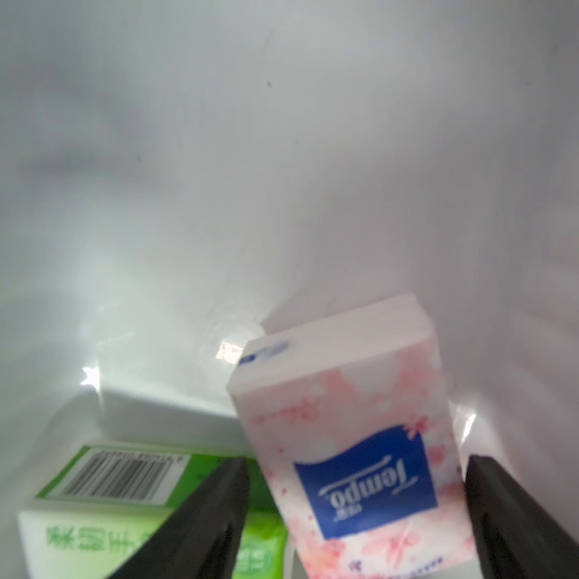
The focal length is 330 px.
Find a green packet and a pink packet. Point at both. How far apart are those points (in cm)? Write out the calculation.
Green packet: pixel (115, 524), depth: about 9.0 cm
Pink packet: pixel (346, 397), depth: about 8.0 cm
Difference in the image plane: about 7.3 cm
Depth difference = 9.0 - 8.0 = 1.0 cm
Distance = sqrt(difference in the image plane^2 + depth difference^2) = sqrt(7.3^2 + 1.0^2) = 7.4 cm
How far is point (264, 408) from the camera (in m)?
0.08
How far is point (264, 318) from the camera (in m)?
0.10
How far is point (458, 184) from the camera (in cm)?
9.3
